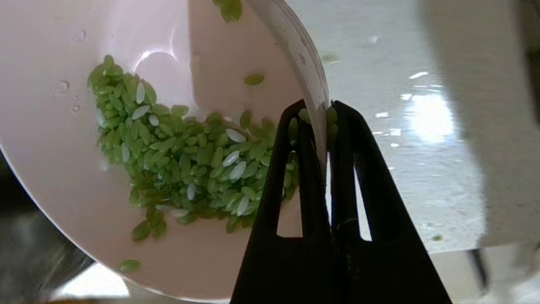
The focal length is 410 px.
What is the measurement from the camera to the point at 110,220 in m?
0.19

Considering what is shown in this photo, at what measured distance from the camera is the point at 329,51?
1.120 feet

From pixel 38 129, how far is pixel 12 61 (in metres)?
0.03

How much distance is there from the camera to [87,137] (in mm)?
194

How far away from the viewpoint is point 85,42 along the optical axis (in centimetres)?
17.9

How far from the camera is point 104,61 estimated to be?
0.615 feet

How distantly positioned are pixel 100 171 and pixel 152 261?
0.167 ft

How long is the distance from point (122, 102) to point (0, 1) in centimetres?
6.1

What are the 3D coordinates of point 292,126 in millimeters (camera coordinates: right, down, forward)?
(7, -8, 123)

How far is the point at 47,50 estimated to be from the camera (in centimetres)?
17.3

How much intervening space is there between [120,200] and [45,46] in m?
0.07

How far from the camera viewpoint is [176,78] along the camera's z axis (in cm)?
18.6

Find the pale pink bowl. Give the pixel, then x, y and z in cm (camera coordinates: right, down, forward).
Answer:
[66, 92], at (-9.2, -2.7, 18.6)

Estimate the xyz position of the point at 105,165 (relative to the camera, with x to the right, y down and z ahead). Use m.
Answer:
(-0.078, 0.006, 0.196)

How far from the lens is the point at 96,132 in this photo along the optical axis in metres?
0.20
